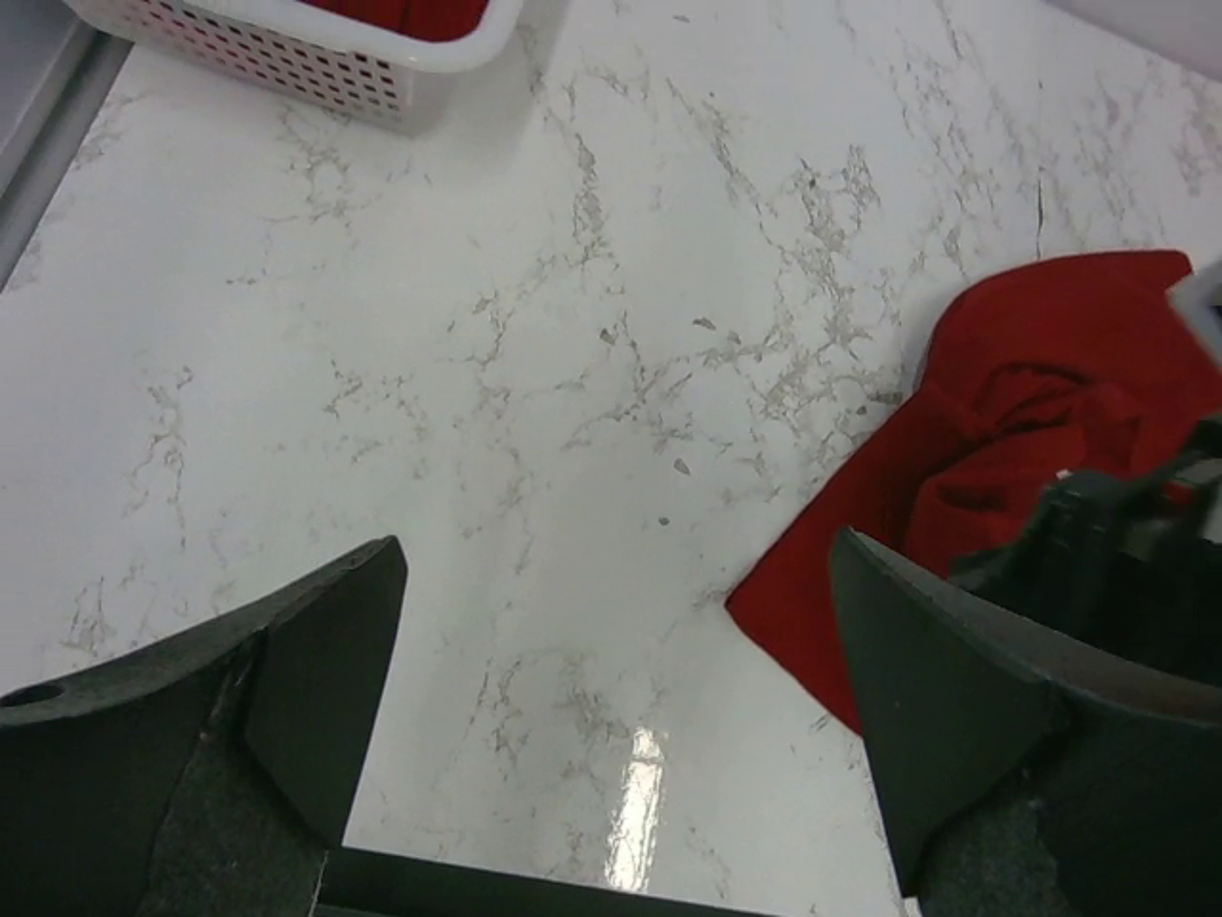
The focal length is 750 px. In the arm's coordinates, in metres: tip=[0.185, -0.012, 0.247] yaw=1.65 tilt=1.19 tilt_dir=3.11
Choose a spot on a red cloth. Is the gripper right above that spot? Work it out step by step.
Red cloth: pixel (1062, 363)
Where the gripper would land: (489, 637)
Offset right in the picture: about 0.340 m
Offset up in the picture: about 0.166 m
Picture right, in the arm's axes = (cos(yaw), sin(yaw)) = (cos(1.65), sin(1.65)) = (-0.079, 0.997)
Picture up, in the arm's axes = (-sin(yaw), cos(yaw)) = (-0.997, -0.079)
Move = offset right * picture right + offset up * picture up = 0.340 * (-0.079, 0.997) + 0.166 * (-0.997, -0.079) = (-0.192, 0.326) m
Goal = tip + move = (0.185, -0.012) + (-0.192, 0.326) = (-0.007, 0.314) m
Distance to move = sqrt((-0.192)^2 + 0.326^2) = 0.378 m
Lined up (within 0.02 m)? 0.378 >= 0.02, so no
